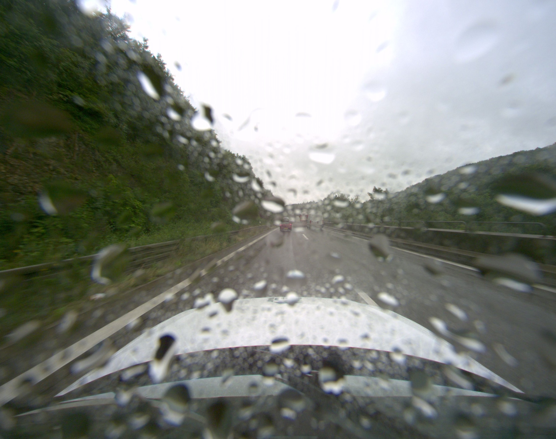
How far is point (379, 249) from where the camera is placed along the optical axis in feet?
32.7

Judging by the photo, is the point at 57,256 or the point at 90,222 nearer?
the point at 57,256

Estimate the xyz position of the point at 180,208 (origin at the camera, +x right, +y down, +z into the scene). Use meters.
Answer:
(-7.70, -0.70, 15.73)

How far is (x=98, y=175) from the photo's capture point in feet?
36.6

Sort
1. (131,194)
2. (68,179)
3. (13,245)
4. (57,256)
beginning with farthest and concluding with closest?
(131,194)
(68,179)
(13,245)
(57,256)

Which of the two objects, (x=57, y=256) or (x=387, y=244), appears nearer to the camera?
(x=57, y=256)

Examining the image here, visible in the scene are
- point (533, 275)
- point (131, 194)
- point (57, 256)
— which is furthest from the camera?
point (131, 194)

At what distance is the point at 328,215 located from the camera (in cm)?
5285

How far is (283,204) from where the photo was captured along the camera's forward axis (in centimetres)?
7981

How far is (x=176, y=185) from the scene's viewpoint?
1444cm

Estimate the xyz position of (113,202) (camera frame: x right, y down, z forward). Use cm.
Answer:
(-822, -76, 1014)

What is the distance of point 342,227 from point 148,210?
21.8m

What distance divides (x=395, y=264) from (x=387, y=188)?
32.7m

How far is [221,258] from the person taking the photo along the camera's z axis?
8.47 meters

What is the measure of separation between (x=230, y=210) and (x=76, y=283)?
2721 cm

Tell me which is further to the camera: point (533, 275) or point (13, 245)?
point (13, 245)

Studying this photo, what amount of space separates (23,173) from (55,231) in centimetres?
292

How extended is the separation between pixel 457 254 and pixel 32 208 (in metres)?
15.0

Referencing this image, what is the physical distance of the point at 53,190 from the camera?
27.3ft

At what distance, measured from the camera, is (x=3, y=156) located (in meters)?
7.51

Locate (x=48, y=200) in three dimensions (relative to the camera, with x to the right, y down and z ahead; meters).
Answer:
(-8.81, -0.67, 7.86)

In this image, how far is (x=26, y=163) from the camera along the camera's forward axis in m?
8.02

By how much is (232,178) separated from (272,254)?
108 ft
